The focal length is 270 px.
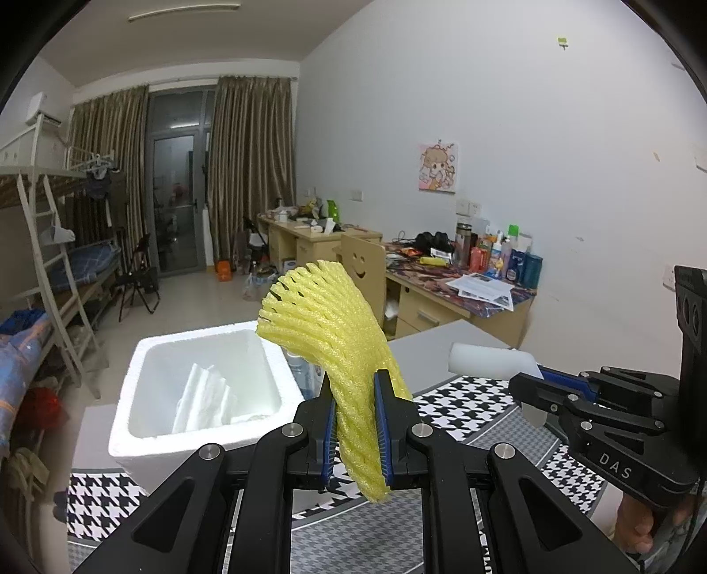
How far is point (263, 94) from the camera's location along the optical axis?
2672 mm

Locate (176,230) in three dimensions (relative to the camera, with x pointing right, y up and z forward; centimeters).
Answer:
(-242.3, 104.5, 300.0)

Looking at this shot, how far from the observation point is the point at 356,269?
4.208 feet

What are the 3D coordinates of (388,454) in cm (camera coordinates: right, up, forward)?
(1.0, -4.4, 7.2)

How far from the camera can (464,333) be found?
0.654 meters

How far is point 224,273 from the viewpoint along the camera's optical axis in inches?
118.07

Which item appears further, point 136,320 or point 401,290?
point 136,320

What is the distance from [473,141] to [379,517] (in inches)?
62.10

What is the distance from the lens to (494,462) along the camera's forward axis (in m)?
0.061

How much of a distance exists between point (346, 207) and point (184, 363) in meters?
2.361

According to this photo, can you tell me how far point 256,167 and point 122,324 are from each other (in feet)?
8.290

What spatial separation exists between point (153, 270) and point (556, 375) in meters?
3.539

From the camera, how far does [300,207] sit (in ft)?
9.618

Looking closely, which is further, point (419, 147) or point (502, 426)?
point (419, 147)

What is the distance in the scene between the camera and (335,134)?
2330 mm

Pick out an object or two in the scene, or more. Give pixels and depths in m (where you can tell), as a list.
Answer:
- yellow foam net [329,327]
- white foam box [146,424]: 0.179 m

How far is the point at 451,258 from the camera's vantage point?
4.246 ft
